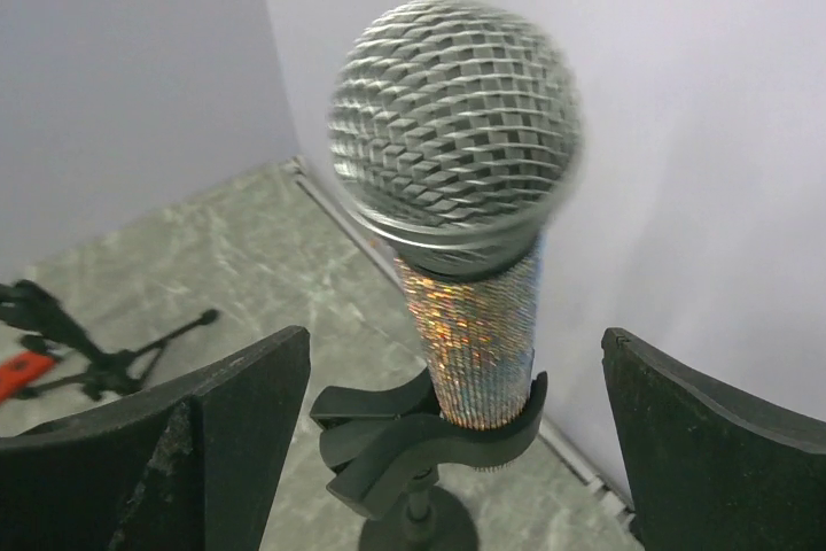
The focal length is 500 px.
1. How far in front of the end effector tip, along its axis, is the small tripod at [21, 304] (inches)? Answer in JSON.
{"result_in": 5.2}
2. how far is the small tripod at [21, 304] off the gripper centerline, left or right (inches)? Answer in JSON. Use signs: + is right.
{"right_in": -12.8}
